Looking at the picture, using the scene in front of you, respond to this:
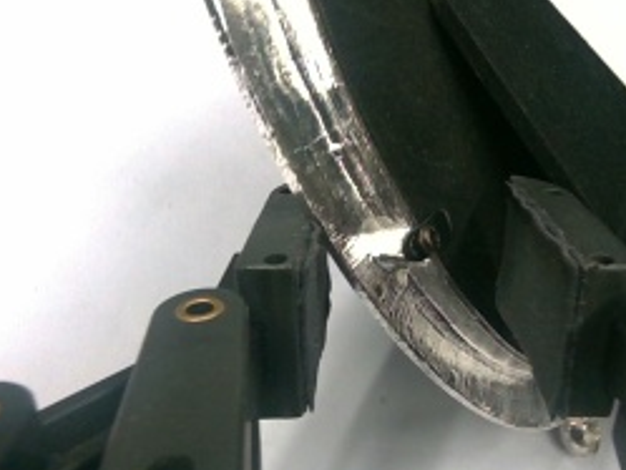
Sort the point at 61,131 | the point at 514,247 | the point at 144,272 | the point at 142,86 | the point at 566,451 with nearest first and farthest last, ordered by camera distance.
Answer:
the point at 514,247
the point at 566,451
the point at 144,272
the point at 61,131
the point at 142,86

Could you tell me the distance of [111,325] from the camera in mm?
150

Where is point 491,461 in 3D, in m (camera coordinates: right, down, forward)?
(0.047, 0.060, 0.138)

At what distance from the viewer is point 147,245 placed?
16.8 cm

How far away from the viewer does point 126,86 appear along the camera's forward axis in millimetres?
215

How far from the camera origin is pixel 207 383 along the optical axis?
0.209 ft

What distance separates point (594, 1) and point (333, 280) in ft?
1.028

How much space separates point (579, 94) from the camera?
122 mm

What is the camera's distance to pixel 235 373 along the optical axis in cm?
6.5

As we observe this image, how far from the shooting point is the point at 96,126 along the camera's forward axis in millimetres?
198

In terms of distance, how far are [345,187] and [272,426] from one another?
7.5 cm

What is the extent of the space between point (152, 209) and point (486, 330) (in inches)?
4.54

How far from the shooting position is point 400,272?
0.094m

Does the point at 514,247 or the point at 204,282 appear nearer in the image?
the point at 514,247

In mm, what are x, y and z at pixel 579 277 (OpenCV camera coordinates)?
(39, 6, 75)

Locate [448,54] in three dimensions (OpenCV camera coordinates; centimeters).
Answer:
(2.6, -3.5, 10.3)

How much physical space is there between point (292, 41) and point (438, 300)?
5.1 centimetres

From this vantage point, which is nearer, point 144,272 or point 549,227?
point 549,227

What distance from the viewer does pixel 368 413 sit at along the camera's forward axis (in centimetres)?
14.2

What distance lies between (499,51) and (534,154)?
0.022 m

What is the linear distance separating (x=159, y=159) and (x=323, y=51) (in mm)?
117

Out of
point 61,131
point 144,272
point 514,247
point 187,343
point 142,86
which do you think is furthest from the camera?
point 142,86

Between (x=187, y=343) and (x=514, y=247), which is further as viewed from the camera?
(x=514, y=247)
